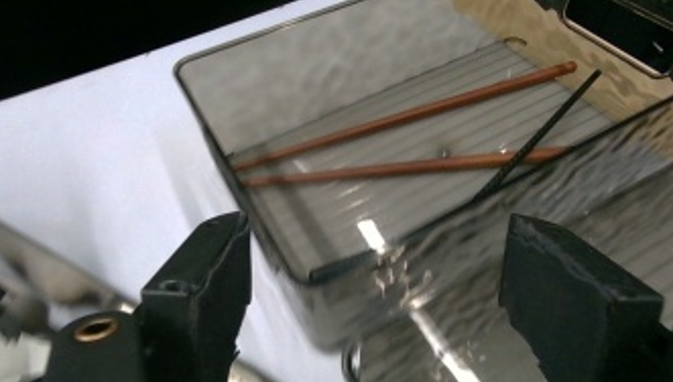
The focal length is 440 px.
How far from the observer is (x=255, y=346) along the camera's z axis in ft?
0.701

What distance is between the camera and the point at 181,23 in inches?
17.79

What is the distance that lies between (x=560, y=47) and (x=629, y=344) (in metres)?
0.309

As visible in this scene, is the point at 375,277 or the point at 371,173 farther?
the point at 371,173

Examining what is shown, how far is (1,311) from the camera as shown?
173mm

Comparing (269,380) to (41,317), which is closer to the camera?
(269,380)

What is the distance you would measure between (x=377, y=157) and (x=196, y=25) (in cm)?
28.5

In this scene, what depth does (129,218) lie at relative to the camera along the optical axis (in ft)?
0.888

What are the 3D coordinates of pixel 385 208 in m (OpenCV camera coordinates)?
(0.029, 0.010, 0.258)

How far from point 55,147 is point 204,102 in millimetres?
138

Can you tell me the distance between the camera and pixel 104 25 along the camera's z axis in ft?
1.387

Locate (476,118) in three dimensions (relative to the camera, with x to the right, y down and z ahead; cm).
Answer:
(9.4, -4.8, 30.0)

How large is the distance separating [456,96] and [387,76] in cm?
5.0

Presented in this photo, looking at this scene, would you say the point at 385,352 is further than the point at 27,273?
No

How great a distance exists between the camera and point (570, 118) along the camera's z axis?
0.963 ft

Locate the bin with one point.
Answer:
[238,159]

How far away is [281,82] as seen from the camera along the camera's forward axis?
0.914 ft

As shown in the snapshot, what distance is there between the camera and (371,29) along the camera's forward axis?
0.285m
